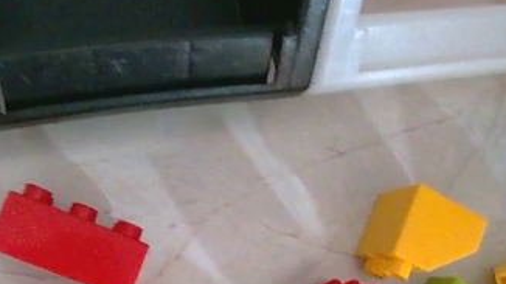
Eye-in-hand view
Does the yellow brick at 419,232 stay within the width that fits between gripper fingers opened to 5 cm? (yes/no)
yes
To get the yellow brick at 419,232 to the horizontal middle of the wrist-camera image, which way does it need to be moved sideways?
left
